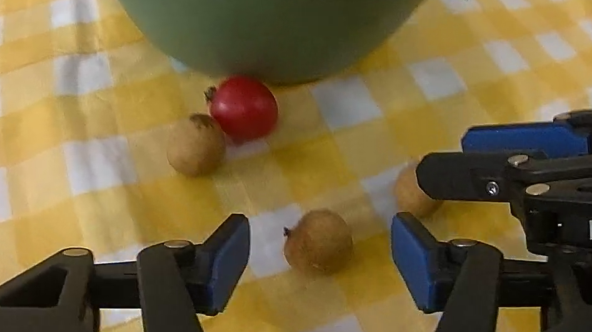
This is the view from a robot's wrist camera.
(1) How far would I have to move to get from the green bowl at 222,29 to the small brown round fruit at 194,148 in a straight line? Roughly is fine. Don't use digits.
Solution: Five centimetres.
